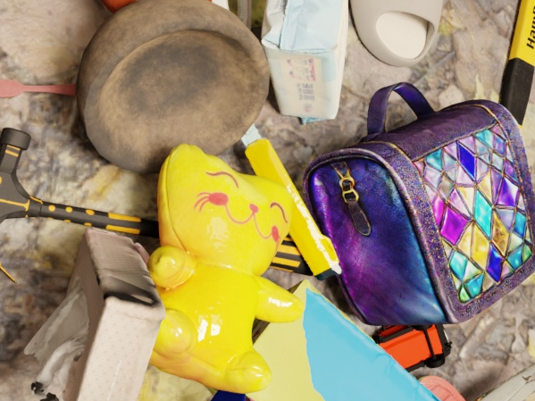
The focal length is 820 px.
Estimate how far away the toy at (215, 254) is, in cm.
67.0
